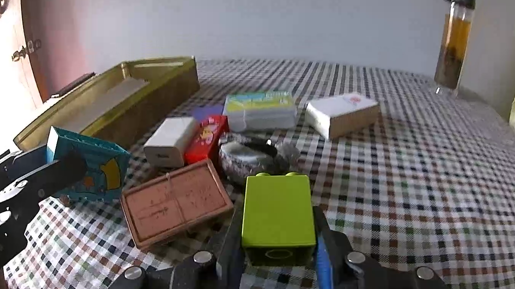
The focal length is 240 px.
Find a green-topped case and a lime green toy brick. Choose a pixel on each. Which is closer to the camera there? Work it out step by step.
Green-topped case: at (261, 107), depth: about 23.8 cm
Lime green toy brick: at (277, 214), depth: about 10.0 cm
Comparison: 10.0 < 23.8
Answer: lime green toy brick
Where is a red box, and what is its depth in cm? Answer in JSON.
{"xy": [208, 138], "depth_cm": 18.8}
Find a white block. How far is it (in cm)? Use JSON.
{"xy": [170, 142], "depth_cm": 17.4}
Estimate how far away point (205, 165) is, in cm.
16.2
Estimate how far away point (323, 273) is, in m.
0.079
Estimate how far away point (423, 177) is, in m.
0.189
